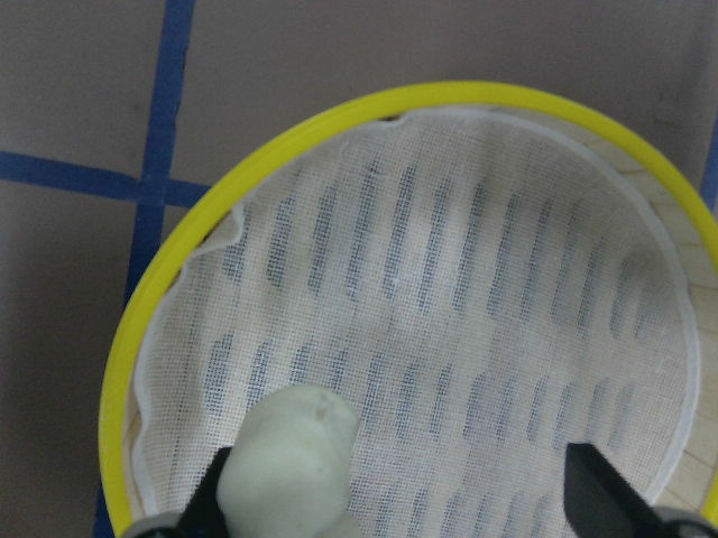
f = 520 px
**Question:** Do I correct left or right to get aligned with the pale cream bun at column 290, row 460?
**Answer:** Compared with the jaws, the pale cream bun at column 290, row 460 is off to the left.

